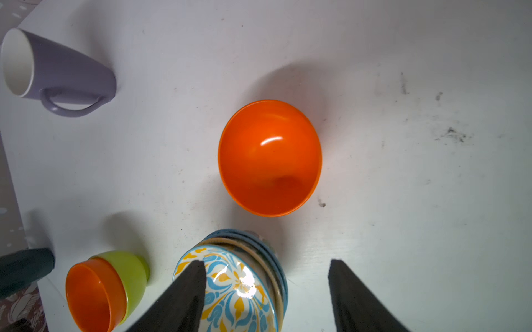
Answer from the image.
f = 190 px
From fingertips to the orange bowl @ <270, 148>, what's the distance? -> 15.6 centimetres.
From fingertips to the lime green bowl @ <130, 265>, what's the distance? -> 32.0 centimetres.
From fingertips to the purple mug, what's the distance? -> 35.8 centimetres.
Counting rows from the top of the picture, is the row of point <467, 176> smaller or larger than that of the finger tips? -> Smaller.
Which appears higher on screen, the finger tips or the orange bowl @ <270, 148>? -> The orange bowl @ <270, 148>.
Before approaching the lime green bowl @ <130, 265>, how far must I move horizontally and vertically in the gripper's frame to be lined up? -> 22.2 centimetres left; 18.5 centimetres down.
